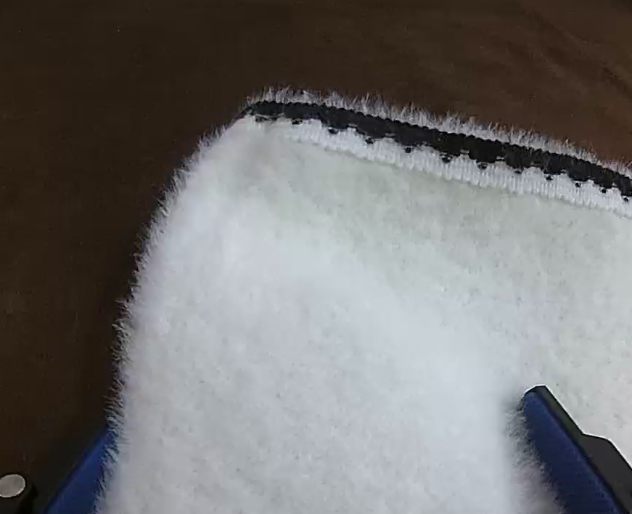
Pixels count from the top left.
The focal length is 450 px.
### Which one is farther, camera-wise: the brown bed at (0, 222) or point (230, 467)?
the brown bed at (0, 222)

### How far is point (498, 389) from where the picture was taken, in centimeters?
10.9 centimeters

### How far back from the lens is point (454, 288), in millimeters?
123 millimeters

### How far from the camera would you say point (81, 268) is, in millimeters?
141 millimeters

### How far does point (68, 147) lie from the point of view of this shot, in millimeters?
174 millimeters

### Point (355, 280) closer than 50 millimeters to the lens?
nope

